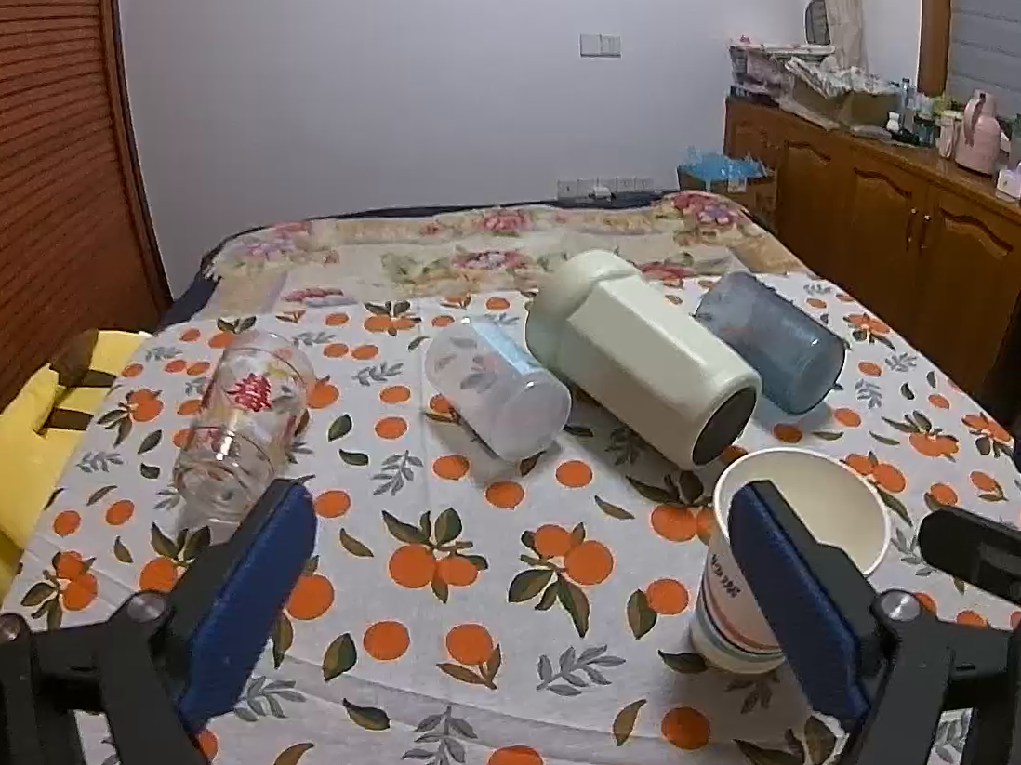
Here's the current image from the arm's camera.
Input: Name the side of the cream tumbler where the white paper cup seen at column 847, row 507 isn't, left or right.
Output: Left.
Input: Would a left-to-right scan of this photo reach the cream tumbler before the white paper cup seen at column 847, row 507?
Output: Yes.
Input: Does nudging the blue plastic cup seen at column 775, row 340 on its right side, as the camera sees it, move it closer or farther, relative to the frosted plastic cup seen at column 497, row 382?
Output: Closer.
Input: If the arm reached for the image centre instead of the blue plastic cup seen at column 775, row 340, which way would it need to shift to reach the blue plastic cup seen at column 775, row 340, left or right?
Output: Right.
Input: Does the cream tumbler fail to be nearer the camera than the white paper cup seen at column 847, row 507?
Output: Yes.
